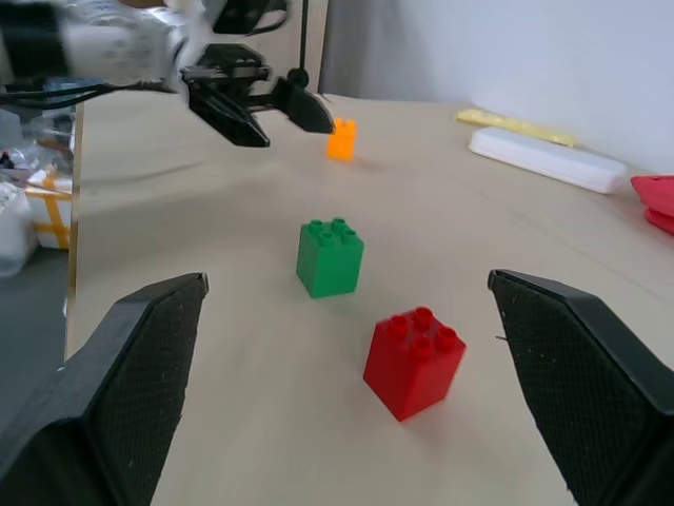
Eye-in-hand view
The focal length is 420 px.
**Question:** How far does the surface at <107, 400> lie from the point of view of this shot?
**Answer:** 57 millimetres.

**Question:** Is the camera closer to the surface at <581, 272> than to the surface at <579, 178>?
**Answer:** Yes.

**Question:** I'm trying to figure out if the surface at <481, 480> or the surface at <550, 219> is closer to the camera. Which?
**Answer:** The surface at <481, 480>.

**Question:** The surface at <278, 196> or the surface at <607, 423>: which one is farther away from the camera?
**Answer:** The surface at <278, 196>.

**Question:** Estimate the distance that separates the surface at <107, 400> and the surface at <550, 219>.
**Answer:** 448 millimetres.

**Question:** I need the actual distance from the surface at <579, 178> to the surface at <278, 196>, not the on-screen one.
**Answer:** 397 millimetres.

